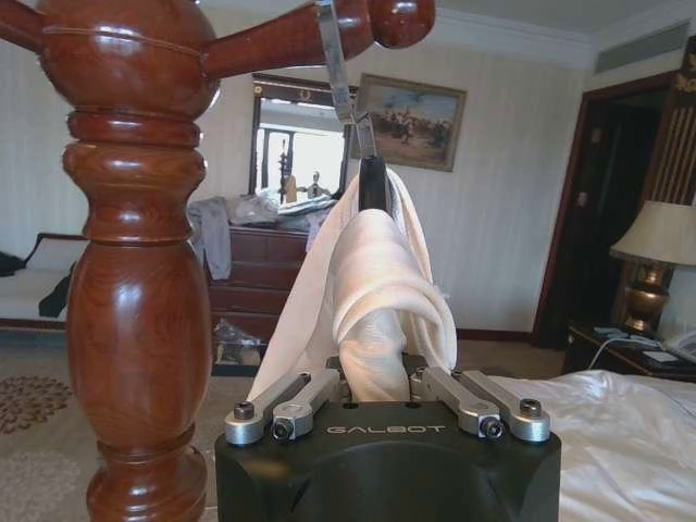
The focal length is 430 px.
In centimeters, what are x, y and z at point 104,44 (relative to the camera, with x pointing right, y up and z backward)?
(-11.6, 10.5, -20.0)

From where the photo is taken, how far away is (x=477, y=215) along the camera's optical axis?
3506mm

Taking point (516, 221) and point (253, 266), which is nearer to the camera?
point (253, 266)

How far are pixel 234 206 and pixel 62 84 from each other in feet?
8.80

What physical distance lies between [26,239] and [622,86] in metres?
4.34

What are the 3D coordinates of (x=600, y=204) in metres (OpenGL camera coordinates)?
(2.012, 0.495, -3.419)

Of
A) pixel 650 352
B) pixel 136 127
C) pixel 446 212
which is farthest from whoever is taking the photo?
pixel 446 212

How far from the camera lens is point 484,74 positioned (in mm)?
3253

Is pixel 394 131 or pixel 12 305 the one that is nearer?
pixel 12 305

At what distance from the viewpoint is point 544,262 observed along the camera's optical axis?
3.68 meters

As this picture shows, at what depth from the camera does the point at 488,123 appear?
10.974ft

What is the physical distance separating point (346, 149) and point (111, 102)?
3.08 metres

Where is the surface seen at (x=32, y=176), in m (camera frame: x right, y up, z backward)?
(-2.218, 0.627, -2.959)

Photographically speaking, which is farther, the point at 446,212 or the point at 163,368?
the point at 446,212

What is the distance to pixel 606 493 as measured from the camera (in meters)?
1.04

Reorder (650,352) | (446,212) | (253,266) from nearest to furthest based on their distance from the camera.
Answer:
(650,352), (253,266), (446,212)

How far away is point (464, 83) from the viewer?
3246 mm

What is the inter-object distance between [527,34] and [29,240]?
3.98 m

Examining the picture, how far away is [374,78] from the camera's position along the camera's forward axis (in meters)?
3.14

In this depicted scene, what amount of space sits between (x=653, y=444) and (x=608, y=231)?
2589mm

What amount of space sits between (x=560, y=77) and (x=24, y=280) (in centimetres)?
412.1

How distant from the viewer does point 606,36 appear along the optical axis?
3.10m

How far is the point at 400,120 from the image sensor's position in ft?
10.62
